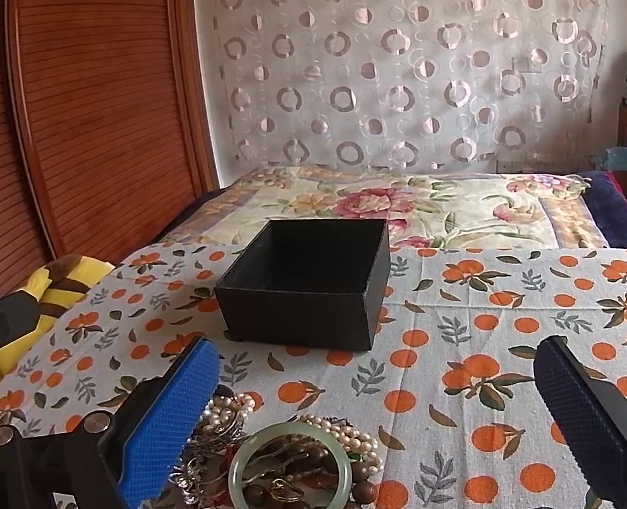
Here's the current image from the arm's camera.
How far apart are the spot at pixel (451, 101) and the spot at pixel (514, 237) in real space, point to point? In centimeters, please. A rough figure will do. about 126 cm
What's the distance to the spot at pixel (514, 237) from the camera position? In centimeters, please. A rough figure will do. about 93 cm
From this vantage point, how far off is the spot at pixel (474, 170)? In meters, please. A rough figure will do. about 2.03 m
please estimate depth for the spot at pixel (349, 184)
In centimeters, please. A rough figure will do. about 145 cm
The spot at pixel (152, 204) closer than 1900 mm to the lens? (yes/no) yes
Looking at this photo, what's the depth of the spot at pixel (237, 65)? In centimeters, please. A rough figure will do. about 213 cm
